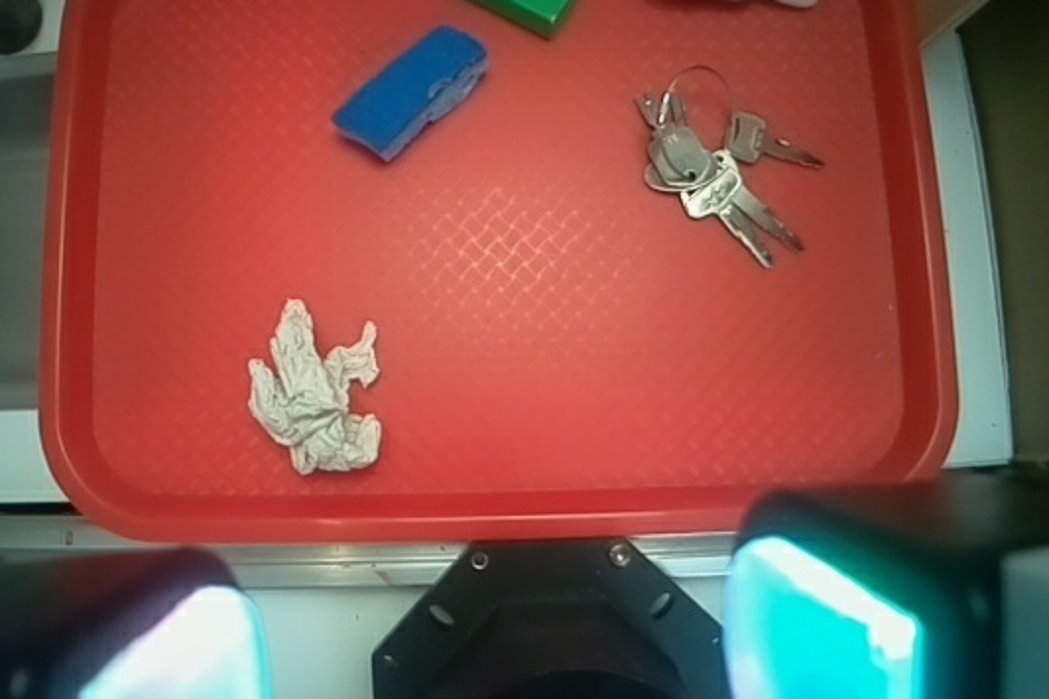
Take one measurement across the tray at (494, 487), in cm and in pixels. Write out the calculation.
Real size: about 40.8 cm
Edges: (47, 222), (937, 209)
Size in pixels = sqrt((937 - 47)^2 + (222 - 209)^2) = 890 px
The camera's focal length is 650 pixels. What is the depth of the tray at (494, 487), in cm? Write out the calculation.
Distance from the camera = focal length * real size / size in pixels = 650 * 40.8 / 890 = 29.8 cm
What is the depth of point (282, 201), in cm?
29.9
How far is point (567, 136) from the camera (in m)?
0.304
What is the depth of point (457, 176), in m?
0.302
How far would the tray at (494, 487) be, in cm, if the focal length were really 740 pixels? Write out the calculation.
Distance from the camera = focal length * real size / size in pixels = 740 * 40.8 / 890 = 33.9 cm
